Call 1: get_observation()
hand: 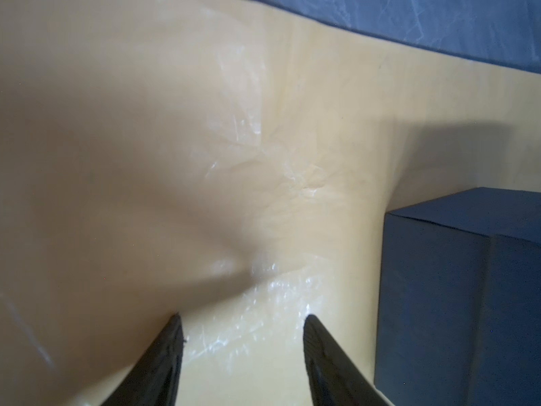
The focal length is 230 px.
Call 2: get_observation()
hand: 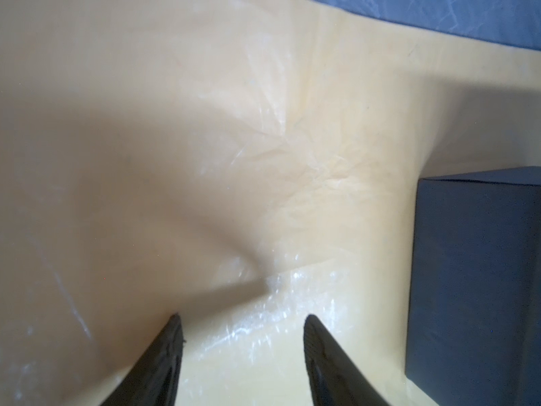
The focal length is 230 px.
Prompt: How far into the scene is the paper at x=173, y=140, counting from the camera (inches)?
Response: about 3.3in

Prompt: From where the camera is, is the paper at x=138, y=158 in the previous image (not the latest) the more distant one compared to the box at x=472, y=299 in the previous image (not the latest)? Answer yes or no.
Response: no

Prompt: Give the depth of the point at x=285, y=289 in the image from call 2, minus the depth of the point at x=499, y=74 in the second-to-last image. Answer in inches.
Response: -3.5in

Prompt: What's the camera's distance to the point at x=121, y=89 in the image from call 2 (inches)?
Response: about 2.9in

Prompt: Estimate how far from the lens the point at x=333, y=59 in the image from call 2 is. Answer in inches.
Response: about 4.3in

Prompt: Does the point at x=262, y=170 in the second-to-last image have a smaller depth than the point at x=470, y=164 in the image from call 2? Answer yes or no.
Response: yes

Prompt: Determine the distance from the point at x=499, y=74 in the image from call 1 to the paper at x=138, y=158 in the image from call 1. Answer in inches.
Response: about 10.8in

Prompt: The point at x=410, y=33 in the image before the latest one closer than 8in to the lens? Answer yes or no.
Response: yes

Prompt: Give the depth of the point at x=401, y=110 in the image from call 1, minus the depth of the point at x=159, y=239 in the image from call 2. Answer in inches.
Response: 2.4in

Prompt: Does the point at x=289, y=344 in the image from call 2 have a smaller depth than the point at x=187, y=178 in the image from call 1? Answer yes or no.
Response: no

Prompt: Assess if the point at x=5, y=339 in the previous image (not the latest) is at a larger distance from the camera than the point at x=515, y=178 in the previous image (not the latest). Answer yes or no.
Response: no

